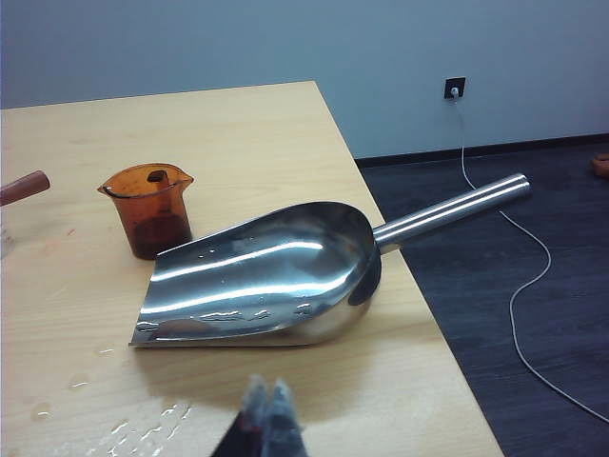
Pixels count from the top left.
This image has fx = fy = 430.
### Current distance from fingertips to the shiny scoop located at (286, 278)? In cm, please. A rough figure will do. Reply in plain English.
20 centimetres in a straight line.

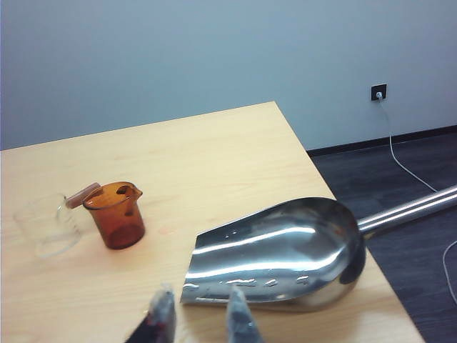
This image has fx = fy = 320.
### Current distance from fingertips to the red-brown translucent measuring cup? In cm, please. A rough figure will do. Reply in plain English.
29 centimetres in a straight line.

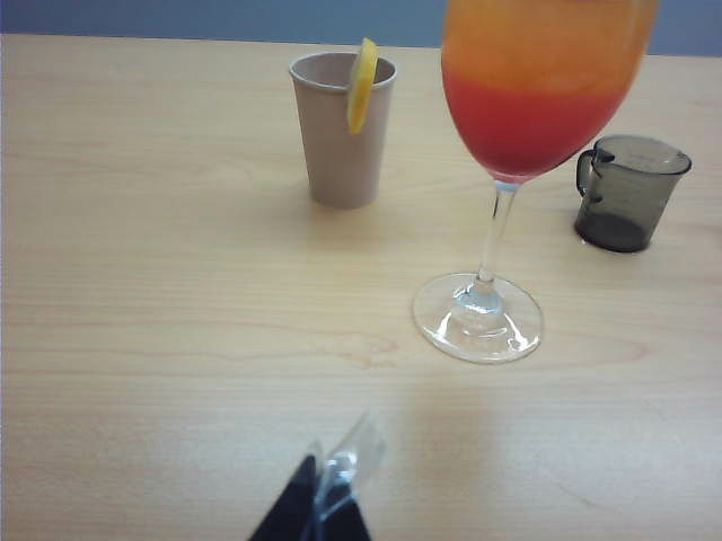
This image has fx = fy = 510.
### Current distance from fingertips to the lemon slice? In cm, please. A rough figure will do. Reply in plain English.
25 centimetres in a straight line.

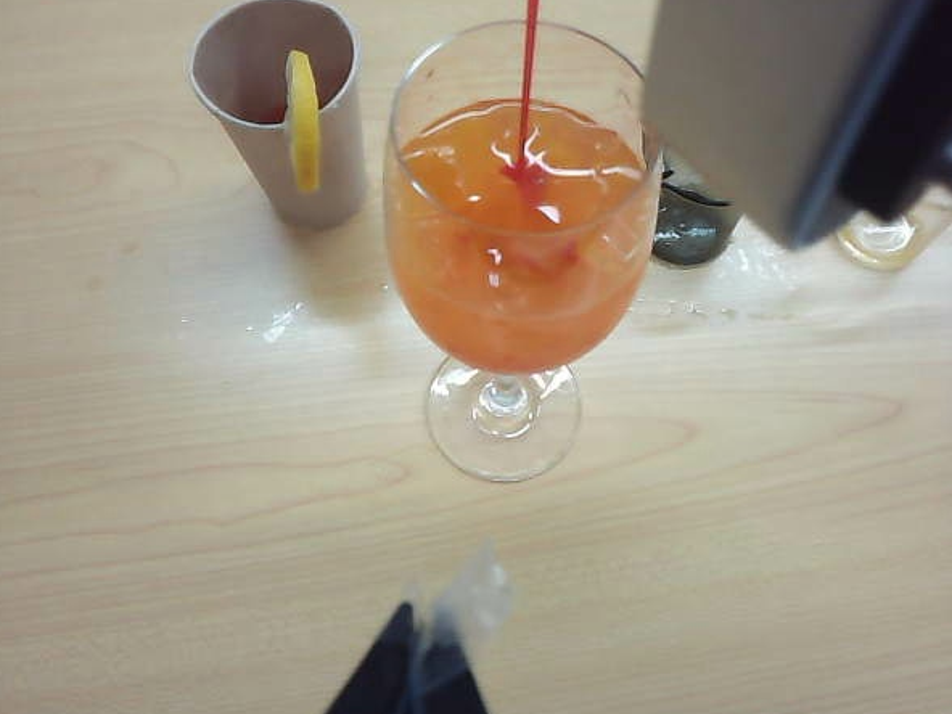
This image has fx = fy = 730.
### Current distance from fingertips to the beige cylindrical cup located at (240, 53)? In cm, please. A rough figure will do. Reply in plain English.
32 centimetres in a straight line.

